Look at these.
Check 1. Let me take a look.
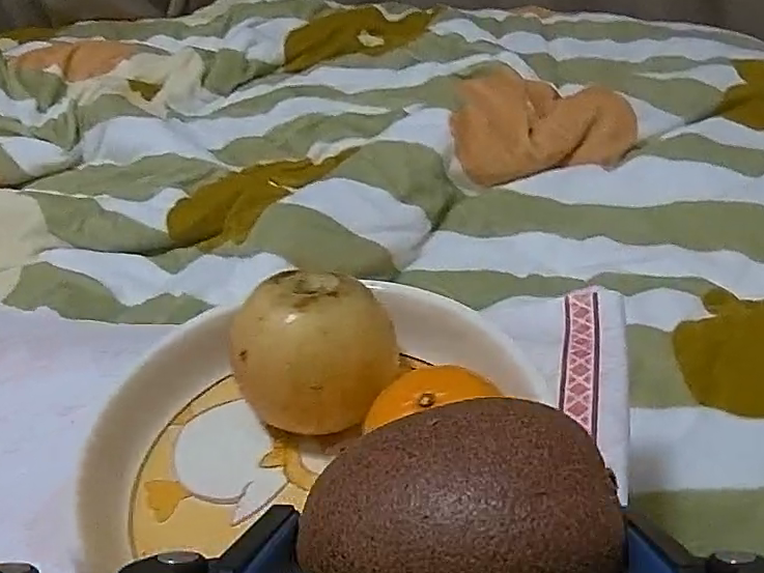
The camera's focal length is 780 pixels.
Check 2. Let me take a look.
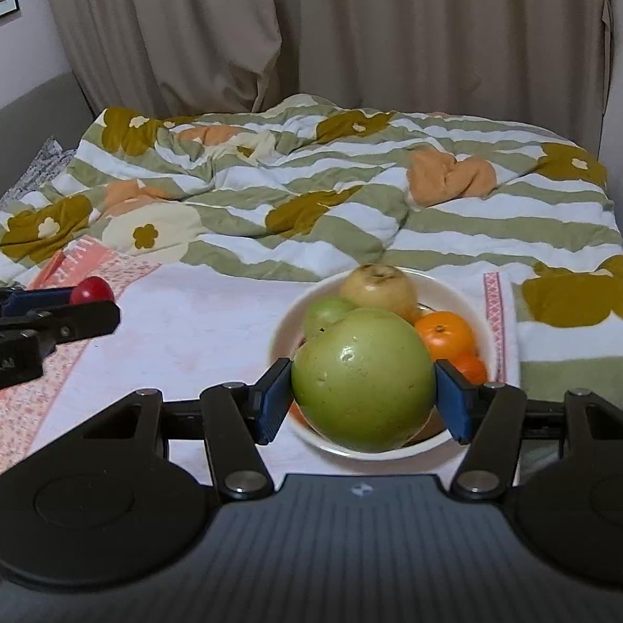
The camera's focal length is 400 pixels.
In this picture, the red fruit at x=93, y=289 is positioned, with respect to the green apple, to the left.
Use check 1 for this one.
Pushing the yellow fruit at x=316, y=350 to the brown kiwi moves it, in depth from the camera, closer
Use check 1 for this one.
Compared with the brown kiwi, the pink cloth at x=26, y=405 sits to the left in the photo.
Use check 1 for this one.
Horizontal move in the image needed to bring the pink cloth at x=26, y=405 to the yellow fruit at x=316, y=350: right.
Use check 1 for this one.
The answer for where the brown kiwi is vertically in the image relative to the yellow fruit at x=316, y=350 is down.
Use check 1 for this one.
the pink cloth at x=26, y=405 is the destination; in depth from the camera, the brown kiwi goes farther
